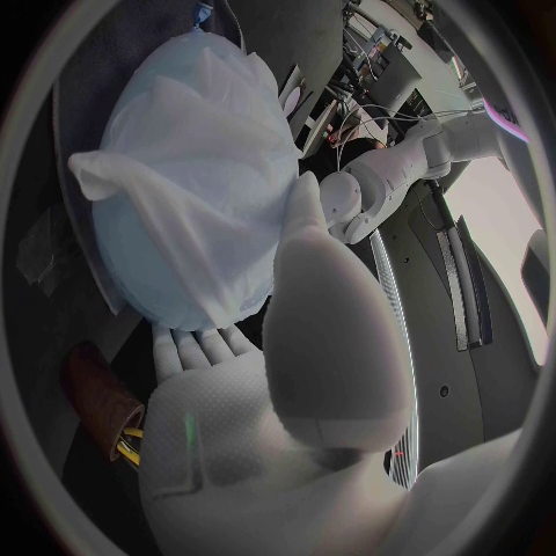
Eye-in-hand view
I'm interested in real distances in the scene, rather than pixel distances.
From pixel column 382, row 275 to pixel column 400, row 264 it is 0.3 m.
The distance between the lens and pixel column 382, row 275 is 1.9 m.
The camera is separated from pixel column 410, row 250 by 1.6 m.
